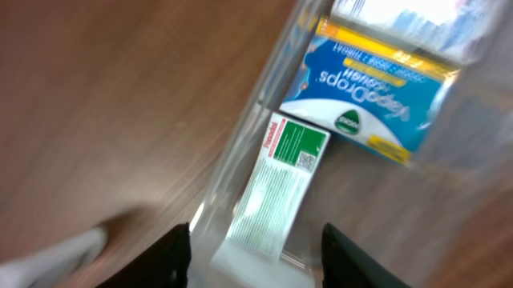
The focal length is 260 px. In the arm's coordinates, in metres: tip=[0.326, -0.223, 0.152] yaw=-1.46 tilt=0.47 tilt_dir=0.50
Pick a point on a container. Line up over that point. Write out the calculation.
Container: pixel (399, 207)
Where the gripper would land: (285, 181)
Error right in the picture ≈ 0.102 m
Error up in the picture ≈ -0.025 m
Picture right, in the arm's axes = (cos(yaw), sin(yaw)) = (cos(-1.46), sin(-1.46)) = (0.111, -0.994)
Picture up, in the arm's axes = (-sin(yaw), cos(yaw)) = (0.994, 0.111)
Move = error right · picture right + error up · picture up = 0.102 · (0.111, -0.994) + (-0.025) · (0.994, 0.111) = (-0.014, -0.104) m
Goal = tip + move = (0.326, -0.223) + (-0.014, -0.104) = (0.312, -0.327) m
Length of the move = √((-0.014)² + (-0.104)²) = 0.105 m
Lined up already (within 0.02 m)? 0.105 ≥ 0.02, so no
